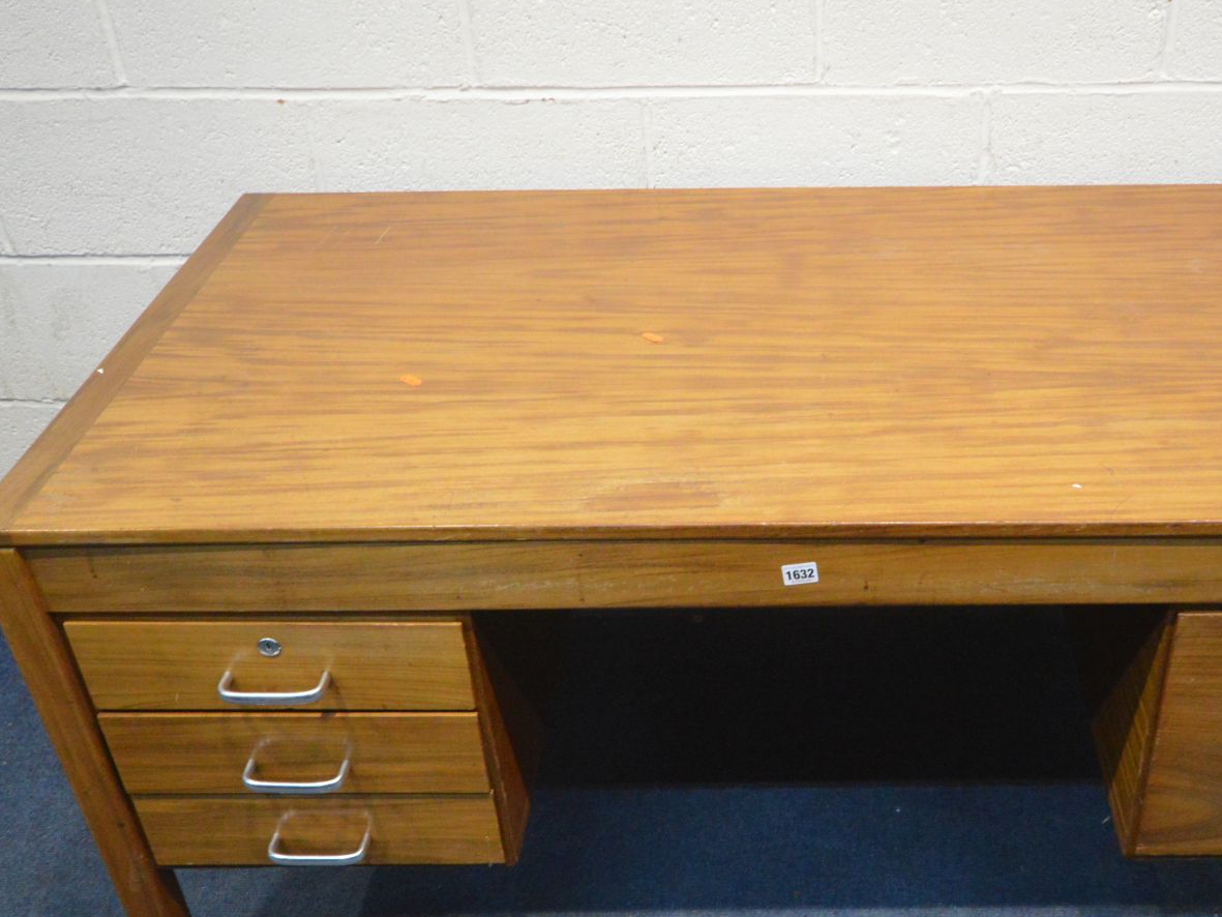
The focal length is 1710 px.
Please tell me whether point <7, 83> or the bank of three drawers is farther from the camera. Return JSON. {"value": "point <7, 83>"}
need distance the bank of three drawers near <304, 739> to the wooden office desk near <827, 461>
[meters] Return JSON. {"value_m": 0.58}
Quick one: point <620, 875> or point <316, 644>, which is farther out from the camera? Return JSON. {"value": "point <620, 875>"}
Work out how far the teak desk top is from the camera's viewpoint. [meters] Return JSON. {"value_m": 1.68}
How far apart, point to point, are point <316, 644> and the teak desk top near <815, 370> (meters)? Return JSON. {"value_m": 0.54}
In the actual world, point <620, 875> is how far from point <53, 469> (meters)? Return JSON. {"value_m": 0.84}
Estimate how far from the lens the wooden office desk is. [meters] Return JSON. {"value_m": 1.55}
